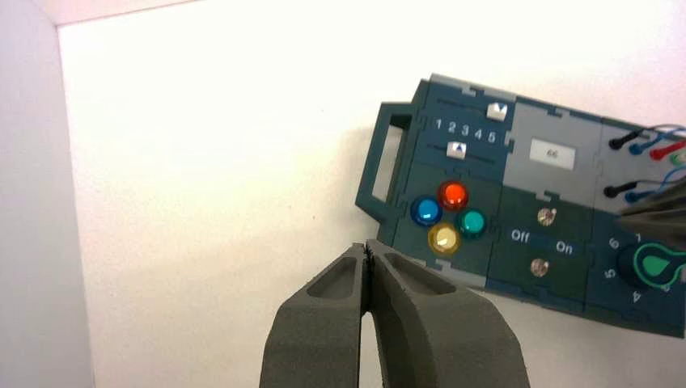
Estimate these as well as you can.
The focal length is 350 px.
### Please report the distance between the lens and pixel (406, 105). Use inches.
15.2in

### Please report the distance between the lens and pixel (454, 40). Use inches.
20.0in

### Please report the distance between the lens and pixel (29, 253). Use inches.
14.2in

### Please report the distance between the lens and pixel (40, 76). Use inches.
17.4in

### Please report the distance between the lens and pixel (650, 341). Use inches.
16.7in

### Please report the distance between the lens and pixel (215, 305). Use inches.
16.5in

